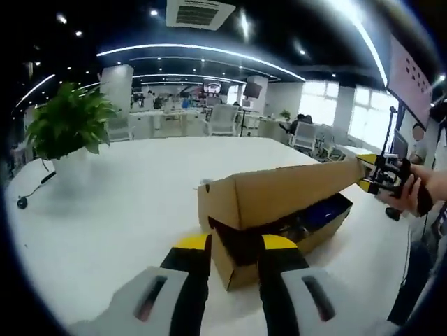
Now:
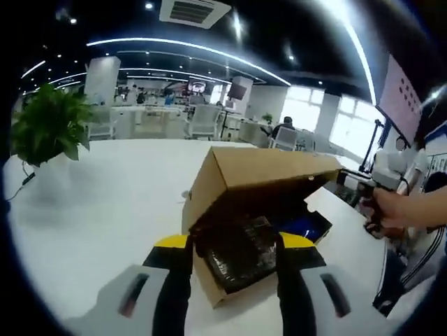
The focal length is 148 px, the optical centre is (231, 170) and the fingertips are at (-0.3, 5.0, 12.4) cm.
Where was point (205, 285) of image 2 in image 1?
[220, 268]
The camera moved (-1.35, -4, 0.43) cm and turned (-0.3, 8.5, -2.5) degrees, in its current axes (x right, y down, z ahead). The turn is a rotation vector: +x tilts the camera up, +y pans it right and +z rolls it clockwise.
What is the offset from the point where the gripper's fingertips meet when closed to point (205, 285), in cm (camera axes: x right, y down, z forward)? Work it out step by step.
In image 1: (220, 268)
Lens distortion: too large to triangulate
Depth ≈ 17.8 cm
Right of the camera ≈ -4.2 cm
Down from the camera ≈ 18.3 cm
Offset = (right, down, depth) - fingertips = (-4.2, 18.3, 17.8) - (-0.3, 5.0, 12.4) = (-3.9, 13.3, 5.4) cm
Is that point where the fingertips would close? no
